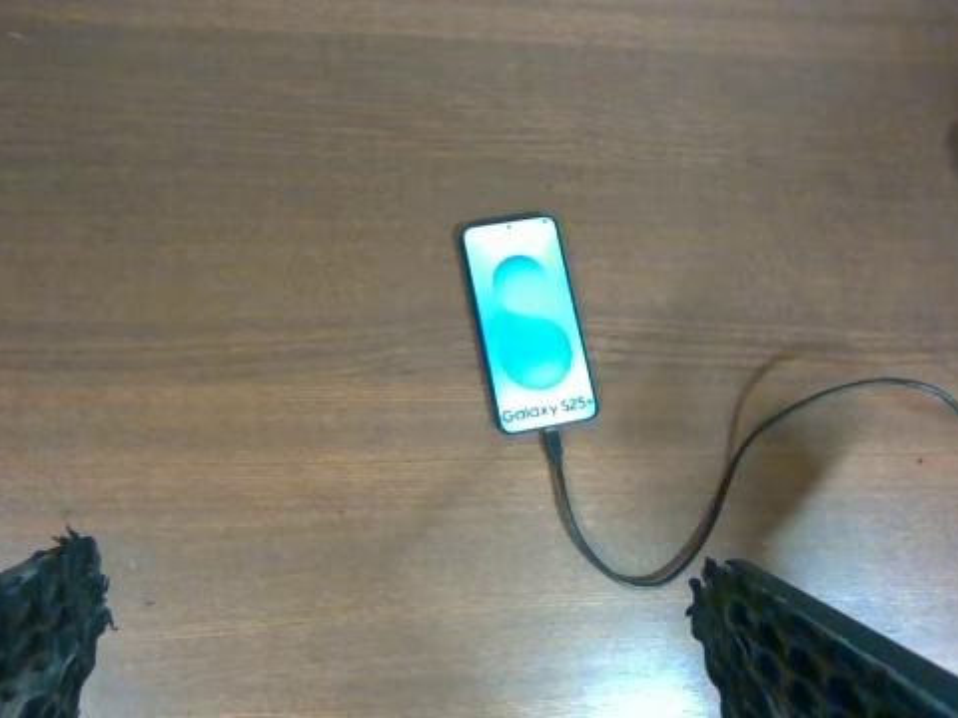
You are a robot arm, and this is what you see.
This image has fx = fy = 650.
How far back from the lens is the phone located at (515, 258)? It's about 49.0 cm away.
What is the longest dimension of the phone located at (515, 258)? Roughly 15.9 cm at its longest.
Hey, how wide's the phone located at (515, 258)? Somewhere near 7.5 cm.
